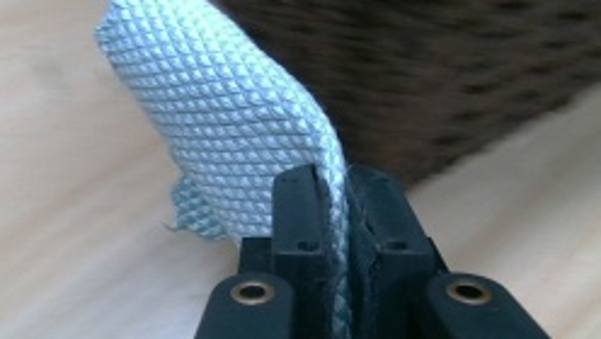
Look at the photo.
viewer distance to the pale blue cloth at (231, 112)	10.7 centimeters
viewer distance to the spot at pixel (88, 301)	16.9 centimeters
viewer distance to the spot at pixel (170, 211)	18.6 centimeters
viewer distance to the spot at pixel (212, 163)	11.8 centimeters
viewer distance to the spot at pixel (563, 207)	19.0 centimeters
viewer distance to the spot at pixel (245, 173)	11.3 centimeters
